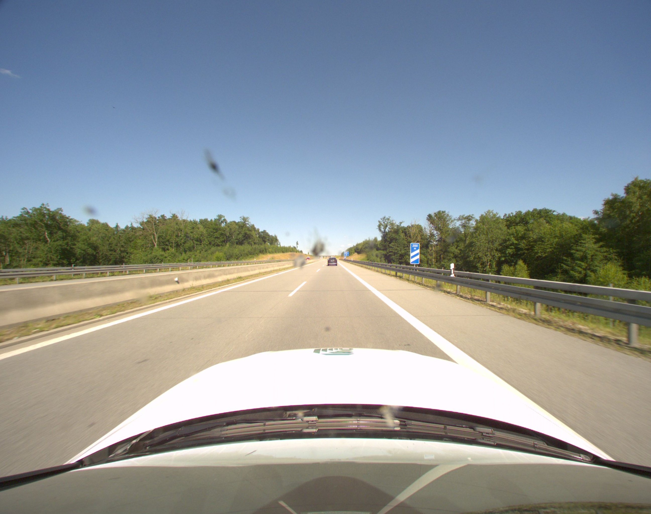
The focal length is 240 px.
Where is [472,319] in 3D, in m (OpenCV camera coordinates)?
(3.44, 1.52, 5.89)

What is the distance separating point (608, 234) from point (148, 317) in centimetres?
5279

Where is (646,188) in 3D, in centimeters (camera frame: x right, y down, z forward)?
(3857, -811, 2966)

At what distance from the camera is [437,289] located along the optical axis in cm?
1125

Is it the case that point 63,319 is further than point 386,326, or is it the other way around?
point 63,319

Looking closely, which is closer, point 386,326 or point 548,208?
point 386,326

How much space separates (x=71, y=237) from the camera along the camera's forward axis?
7250cm

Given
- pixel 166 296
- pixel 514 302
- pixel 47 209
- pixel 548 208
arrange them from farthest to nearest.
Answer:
pixel 548 208 → pixel 47 209 → pixel 166 296 → pixel 514 302

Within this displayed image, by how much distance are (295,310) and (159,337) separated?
3.28 meters

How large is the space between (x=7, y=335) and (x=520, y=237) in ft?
274

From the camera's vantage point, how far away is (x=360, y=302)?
8.21 metres

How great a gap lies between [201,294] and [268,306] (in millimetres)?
5085

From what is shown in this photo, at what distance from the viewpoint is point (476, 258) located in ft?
224

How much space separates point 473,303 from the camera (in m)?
7.90

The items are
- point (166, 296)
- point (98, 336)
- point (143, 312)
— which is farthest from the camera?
point (166, 296)

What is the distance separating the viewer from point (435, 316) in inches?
242

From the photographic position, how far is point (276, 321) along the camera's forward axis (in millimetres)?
5864

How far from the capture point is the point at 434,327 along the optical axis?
524cm

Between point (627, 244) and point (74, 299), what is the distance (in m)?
52.4

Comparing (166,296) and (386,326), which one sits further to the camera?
(166,296)

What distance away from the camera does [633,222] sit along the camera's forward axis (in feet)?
109

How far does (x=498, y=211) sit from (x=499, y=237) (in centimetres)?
859

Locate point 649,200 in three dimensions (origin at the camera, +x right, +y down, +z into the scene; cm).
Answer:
(4043, -688, 3080)
